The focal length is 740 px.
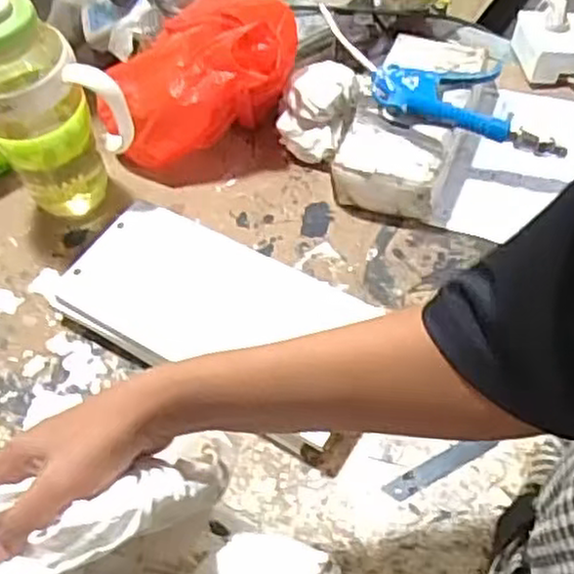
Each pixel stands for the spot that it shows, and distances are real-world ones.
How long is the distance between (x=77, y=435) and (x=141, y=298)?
25.9cm

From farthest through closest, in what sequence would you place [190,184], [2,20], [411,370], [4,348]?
[190,184], [4,348], [2,20], [411,370]

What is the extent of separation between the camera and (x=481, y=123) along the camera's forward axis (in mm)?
677

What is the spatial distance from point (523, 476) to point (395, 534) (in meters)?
0.103

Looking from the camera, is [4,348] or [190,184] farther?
[190,184]

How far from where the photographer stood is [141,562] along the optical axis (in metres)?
0.463

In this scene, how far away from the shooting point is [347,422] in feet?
1.373

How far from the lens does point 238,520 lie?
18.70 inches

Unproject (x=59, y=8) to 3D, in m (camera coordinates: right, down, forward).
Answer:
(-0.259, -0.317, 0.837)

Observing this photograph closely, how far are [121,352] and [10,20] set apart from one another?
0.293m

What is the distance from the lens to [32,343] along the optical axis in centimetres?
68.2

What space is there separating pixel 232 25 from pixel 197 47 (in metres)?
0.039

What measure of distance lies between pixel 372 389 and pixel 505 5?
1.535 metres

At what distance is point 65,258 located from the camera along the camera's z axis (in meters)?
0.731

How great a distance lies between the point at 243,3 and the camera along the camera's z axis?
2.297 ft

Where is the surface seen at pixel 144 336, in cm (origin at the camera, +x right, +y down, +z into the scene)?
(-12.2, 4.2, 63.4)

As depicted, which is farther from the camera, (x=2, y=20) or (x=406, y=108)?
(x=406, y=108)

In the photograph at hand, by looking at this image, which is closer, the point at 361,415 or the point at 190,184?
the point at 361,415

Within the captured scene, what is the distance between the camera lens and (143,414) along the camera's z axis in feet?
1.344

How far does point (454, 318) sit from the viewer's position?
0.397m

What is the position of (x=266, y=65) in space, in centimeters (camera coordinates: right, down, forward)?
(-2.0, -21.8, 72.7)

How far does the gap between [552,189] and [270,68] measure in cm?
29.9

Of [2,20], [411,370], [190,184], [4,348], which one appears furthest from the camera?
[190,184]
